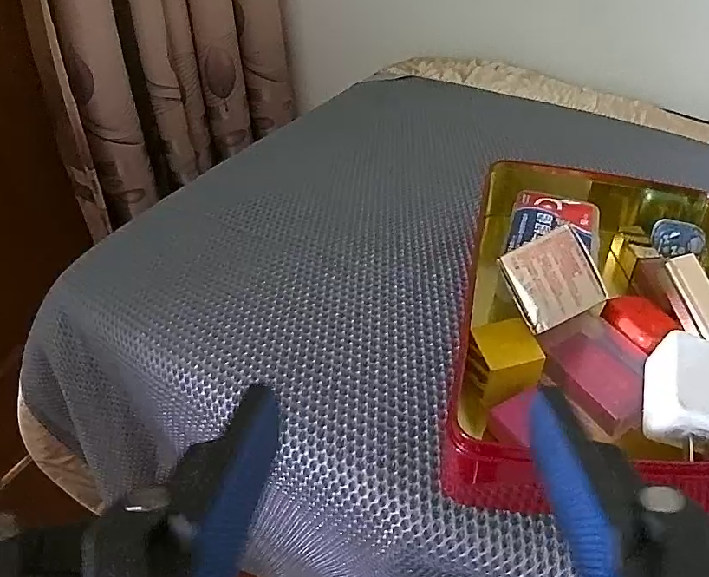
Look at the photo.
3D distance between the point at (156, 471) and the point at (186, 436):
123 mm
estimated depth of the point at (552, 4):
586 mm
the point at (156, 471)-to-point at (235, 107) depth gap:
423 mm
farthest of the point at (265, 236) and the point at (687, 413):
The point at (265, 236)
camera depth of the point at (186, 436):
350 mm
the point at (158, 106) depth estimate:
759 mm
